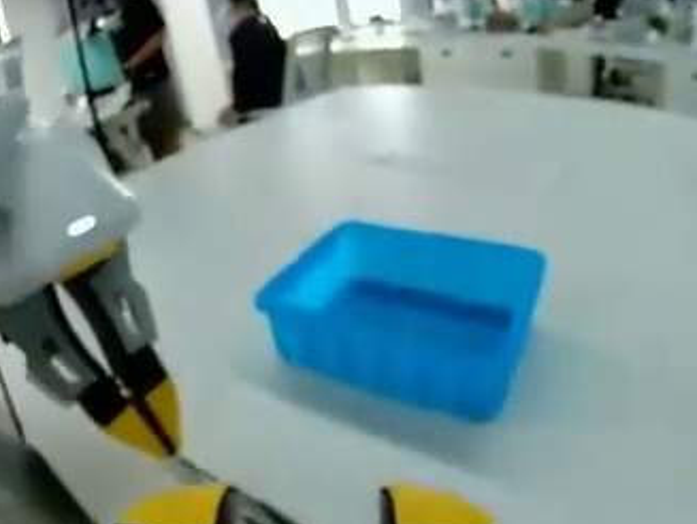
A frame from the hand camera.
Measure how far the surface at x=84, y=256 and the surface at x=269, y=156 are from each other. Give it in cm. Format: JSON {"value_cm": 65.6}
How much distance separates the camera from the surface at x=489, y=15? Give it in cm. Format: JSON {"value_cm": 460.5}
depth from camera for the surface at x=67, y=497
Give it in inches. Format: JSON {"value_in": 8.9}
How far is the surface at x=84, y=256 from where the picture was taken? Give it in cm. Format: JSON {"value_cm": 14.1}
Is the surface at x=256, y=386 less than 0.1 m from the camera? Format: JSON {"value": false}
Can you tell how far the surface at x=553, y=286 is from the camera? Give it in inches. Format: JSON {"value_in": 13.9}
